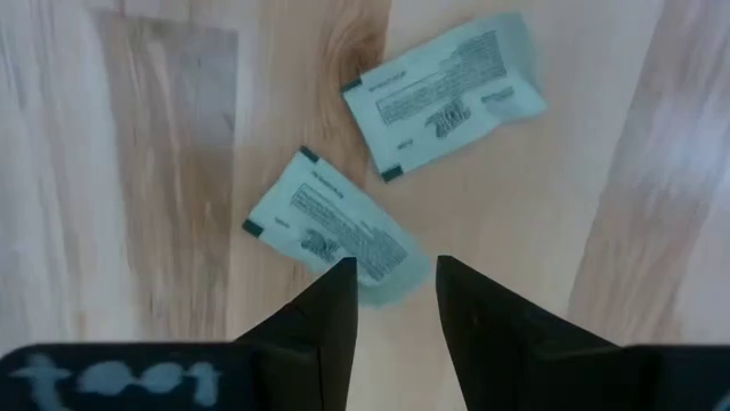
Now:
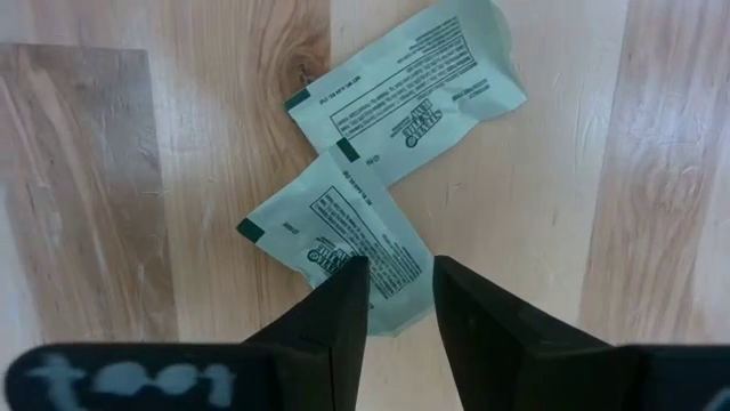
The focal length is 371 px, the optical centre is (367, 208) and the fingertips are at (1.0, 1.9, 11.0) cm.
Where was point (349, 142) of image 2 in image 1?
[389, 126]
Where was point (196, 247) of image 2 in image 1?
[253, 197]
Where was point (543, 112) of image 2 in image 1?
[559, 121]
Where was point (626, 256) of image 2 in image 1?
[619, 262]
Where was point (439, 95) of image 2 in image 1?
[470, 95]
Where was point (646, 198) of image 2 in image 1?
[645, 211]
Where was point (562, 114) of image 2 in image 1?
[576, 125]
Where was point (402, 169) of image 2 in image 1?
[430, 154]
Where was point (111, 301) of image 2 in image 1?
[181, 230]
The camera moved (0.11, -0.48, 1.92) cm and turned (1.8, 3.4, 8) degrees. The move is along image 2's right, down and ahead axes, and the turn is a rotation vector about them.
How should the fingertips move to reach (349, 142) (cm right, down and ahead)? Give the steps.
Match in image 1: (389, 126)
Lens distortion: small
With the camera's turn undone = (389, 126) rotated by (-1.8, -3.4, -8) degrees = (356, 137)
Disparity in x = 356 - 349 = 7 px, too small to triangulate
Estimated depth ≈ 9.3 cm
Right of the camera = (x - centre x) * depth / focal length = (349 - 367) * 9.3 / 371 = -0.5 cm
Down from the camera = (y - centre y) * depth / focal length = (142 - 208) * 9.3 / 371 = -1.7 cm
From the fingertips = (right, down, depth) - fingertips = (-0.5, -1.7, 9.3) - (1.0, 1.9, 11.0) = (-1.5, -3.6, -1.7) cm
Between the fingers? no
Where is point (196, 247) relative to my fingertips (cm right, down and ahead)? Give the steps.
Match in image 1: (253, 197)
Lens distortion: small
With the camera's turn undone = (253, 197) rotated by (-1.8, -3.4, -8) degrees = (229, 226)
Disparity in x = 229 - 196 = 33 px
Pixels from centre = 229 - 367 = -138 px
Depth = (focal length * move right - pixels from centre * move ahead) / disparity = (371 * 0.11 - (-138) * 1.92) / 33 = (40.81 - (-264.96)) / 33 = 305.77 / 33 = 9.3 cm
Right of the camera = (x - centre x) * depth / focal length = (196 - 367) * 9.3 / 371 = -4.3 cm
Down from the camera = (y - centre y) * depth / focal length = (247 - 208) * 9.3 / 371 = 1.0 cm
From the fingertips = (right, down, depth) - fingertips = (-4.3, 1.0, 9.3) - (1.0, 1.9, 11.0) = (-5.3, -0.9, -1.7) cm
Between the fingers? no
